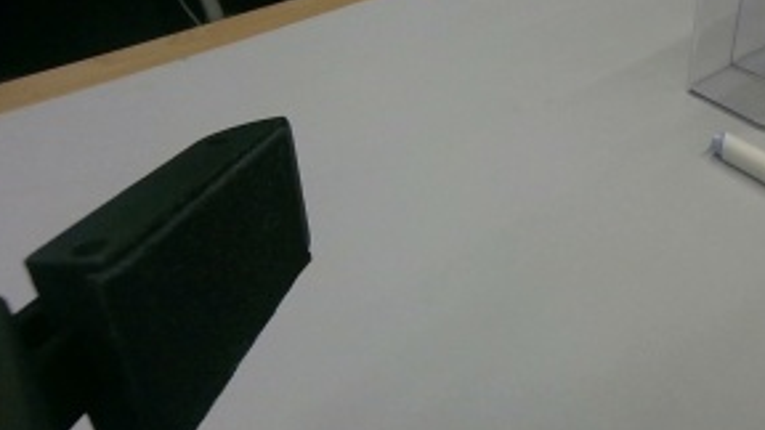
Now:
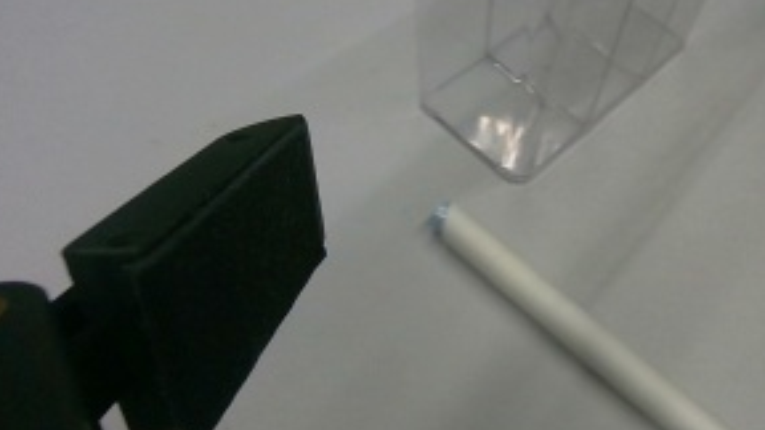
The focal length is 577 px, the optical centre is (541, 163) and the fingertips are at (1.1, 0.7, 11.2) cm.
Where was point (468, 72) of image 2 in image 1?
[720, 73]
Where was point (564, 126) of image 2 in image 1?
out of view
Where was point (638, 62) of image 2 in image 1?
out of view
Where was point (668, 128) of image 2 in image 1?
out of view
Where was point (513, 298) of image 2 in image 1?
out of view
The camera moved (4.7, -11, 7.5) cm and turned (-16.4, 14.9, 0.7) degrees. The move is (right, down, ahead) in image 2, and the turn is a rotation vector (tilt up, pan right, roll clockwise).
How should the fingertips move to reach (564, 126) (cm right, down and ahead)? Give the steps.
In image 1: out of view, so can't triangulate
Depth by eye ≈ 21.7 cm
Right of the camera = (x - centre x) * depth / focal length = (564 - 541) * 21.7 / 577 = 0.9 cm
Down from the camera = (y - centre y) * depth / focal length = (126 - 163) * 21.7 / 577 = -1.4 cm
Offset = (right, down, depth) - fingertips = (0.9, -1.4, 21.7) - (1.1, 0.7, 11.2) = (-0.2, -2.1, 10.5) cm
Between the fingers? no
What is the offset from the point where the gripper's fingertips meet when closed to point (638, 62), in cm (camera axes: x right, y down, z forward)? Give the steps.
In image 1: out of view, so can't triangulate
Depth by eye ≈ 23.8 cm
Right of the camera = (x - centre x) * depth / focal length = (638 - 541) * 23.8 / 577 = 4.0 cm
Down from the camera = (y - centre y) * depth / focal length = (62 - 163) * 23.8 / 577 = -4.2 cm
Offset = (right, down, depth) - fingertips = (4.0, -4.2, 23.8) - (1.1, 0.7, 11.2) = (2.9, -4.9, 12.6) cm
Between the fingers? no
